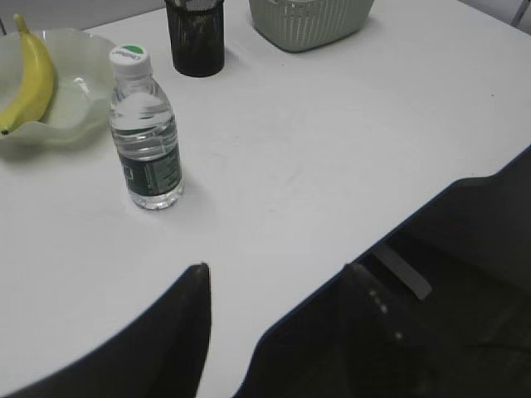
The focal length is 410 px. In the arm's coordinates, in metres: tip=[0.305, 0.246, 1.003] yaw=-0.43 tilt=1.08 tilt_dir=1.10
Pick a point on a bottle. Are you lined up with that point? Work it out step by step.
Bottle: pixel (143, 124)
Going straight down, the gripper lands: below the image
Gap right in the image ≈ -0.101 m
Gap up in the image ≈ 0.218 m
Image right, in the arm's axes = (cos(yaw), sin(yaw)) = (cos(-0.43), sin(-0.43)) = (0.909, -0.417)
Image up, in the arm's axes = (-sin(yaw), cos(yaw)) = (0.417, 0.909)
Move = gap right × image right + gap up × image up = -0.101 × (0.909, -0.417) + 0.218 × (0.417, 0.909) = (-0.001, 0.240) m
Target = tip + move = (0.305, 0.246) + (-0.001, 0.240) = (0.304, 0.486) m
Length of the move = √((-0.001)² + 0.240²) = 0.240 m
Lined up (within 0.02 m)? 0.240 ≥ 0.02, so no
